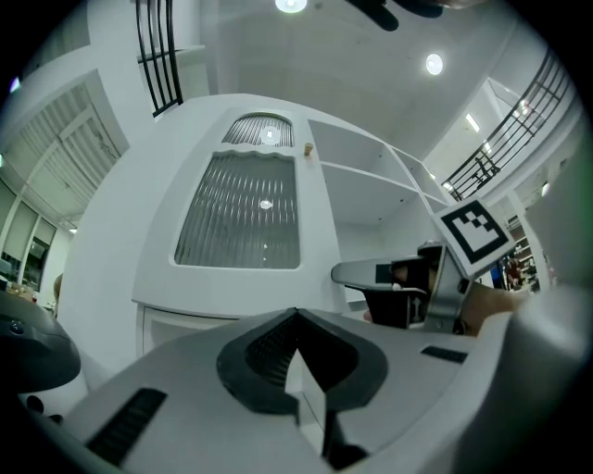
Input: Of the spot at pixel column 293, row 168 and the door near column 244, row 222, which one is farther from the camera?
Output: The spot at pixel column 293, row 168
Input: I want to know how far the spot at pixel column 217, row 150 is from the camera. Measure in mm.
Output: 249 mm
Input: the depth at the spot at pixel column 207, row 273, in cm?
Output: 15.8 cm
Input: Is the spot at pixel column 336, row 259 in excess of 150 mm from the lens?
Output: Yes
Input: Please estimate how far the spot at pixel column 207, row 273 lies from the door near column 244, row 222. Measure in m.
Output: 0.089 m
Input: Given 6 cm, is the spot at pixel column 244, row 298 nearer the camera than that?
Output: No
